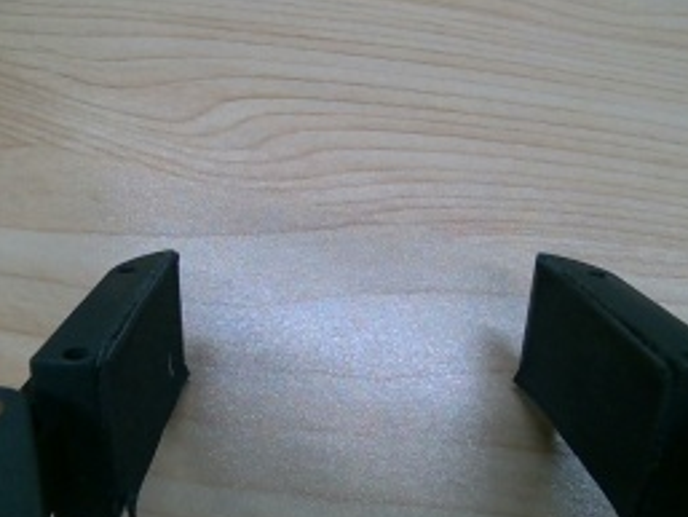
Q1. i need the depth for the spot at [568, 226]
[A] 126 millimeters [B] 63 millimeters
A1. A

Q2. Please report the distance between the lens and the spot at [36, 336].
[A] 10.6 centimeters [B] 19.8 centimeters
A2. A

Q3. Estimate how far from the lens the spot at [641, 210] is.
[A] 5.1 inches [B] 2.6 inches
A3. A

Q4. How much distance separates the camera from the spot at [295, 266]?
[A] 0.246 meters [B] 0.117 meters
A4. B

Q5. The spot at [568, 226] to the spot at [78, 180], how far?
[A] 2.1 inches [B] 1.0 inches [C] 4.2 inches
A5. C

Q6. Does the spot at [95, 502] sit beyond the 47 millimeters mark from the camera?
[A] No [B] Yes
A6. B

